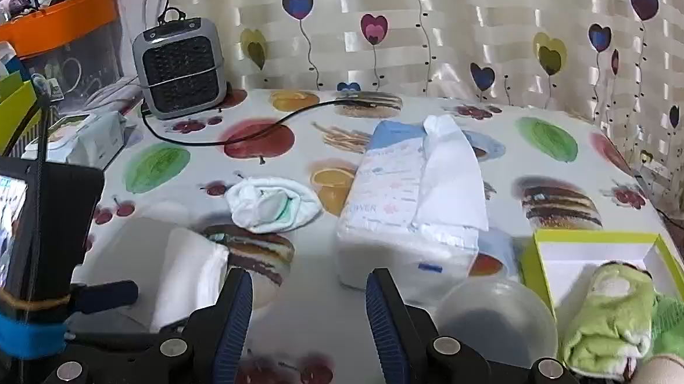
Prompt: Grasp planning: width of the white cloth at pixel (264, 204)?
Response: 42 mm.

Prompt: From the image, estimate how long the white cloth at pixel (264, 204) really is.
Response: 69 mm.

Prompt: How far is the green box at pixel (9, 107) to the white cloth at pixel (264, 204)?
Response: 506 mm.

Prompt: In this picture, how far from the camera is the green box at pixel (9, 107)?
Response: 427 mm.

